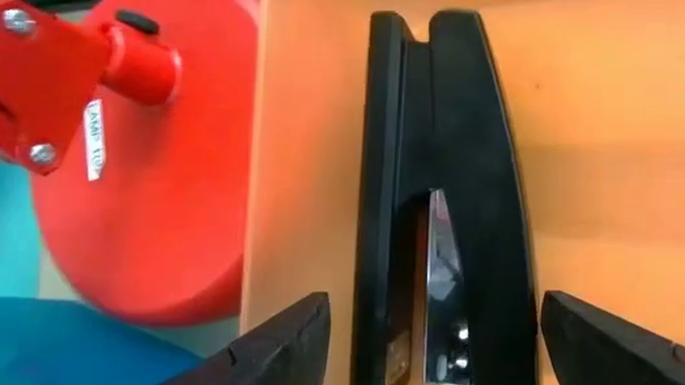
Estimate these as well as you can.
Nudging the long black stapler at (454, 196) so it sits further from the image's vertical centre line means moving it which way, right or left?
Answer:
Right.
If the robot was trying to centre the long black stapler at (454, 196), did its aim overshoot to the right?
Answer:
No.
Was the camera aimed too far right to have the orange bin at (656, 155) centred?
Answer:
No.
